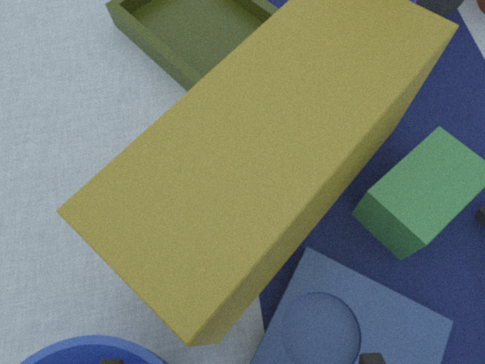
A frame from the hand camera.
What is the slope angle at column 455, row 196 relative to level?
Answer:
0°
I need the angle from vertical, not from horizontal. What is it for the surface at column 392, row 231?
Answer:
0°
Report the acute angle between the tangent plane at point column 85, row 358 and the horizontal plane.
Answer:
80°
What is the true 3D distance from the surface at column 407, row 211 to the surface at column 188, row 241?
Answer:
12.7 centimetres
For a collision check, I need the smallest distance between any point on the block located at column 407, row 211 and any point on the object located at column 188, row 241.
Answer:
1.3 centimetres
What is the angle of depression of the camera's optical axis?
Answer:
66°
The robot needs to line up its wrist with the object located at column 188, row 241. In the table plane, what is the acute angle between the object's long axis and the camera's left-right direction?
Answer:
49°
